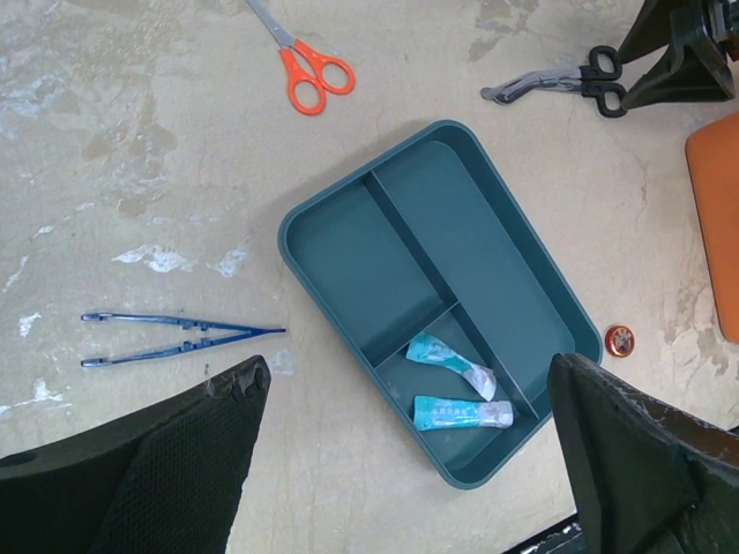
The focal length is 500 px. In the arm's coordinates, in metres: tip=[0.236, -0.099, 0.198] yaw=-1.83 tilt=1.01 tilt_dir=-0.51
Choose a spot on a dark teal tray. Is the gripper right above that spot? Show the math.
Dark teal tray: at (413, 253)
Going straight down, the gripper lands at: (322, 355)
Error right in the picture ≈ 0.058 m
Error up in the picture ≈ 0.070 m
Picture right, in the arm's axes = (cos(yaw), sin(yaw)) = (cos(-1.83), sin(-1.83)) = (-0.256, -0.967)
Picture up, in the arm's axes = (-sin(yaw), cos(yaw)) = (0.967, -0.256)
Move = error right × picture right + error up × picture up = 0.058 × (-0.256, -0.967) + 0.070 × (0.967, -0.256) = (0.053, -0.074) m
New position = tip + move = (0.236, -0.099) + (0.053, -0.074) = (0.289, -0.173) m
Length of the move = √(0.053² + (-0.074)²) = 0.091 m
Lined up (within 0.02 m)? 0.091 ≥ 0.02, so no
